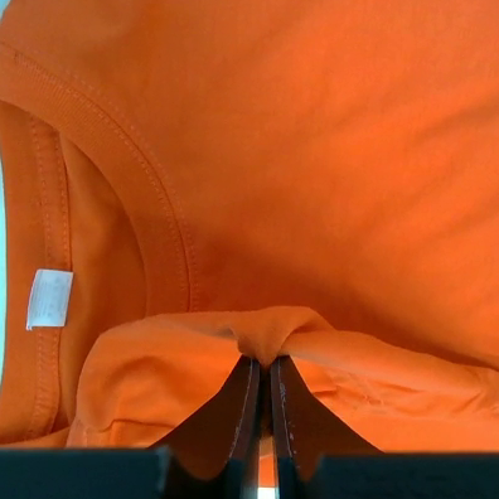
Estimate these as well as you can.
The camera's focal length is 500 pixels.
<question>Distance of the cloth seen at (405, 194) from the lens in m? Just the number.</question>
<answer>0.234</answer>
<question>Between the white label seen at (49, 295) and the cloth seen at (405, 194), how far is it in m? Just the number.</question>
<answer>0.168</answer>
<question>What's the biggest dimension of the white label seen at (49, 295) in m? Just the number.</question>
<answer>0.026</answer>
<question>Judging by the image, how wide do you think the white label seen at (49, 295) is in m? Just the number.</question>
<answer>0.017</answer>
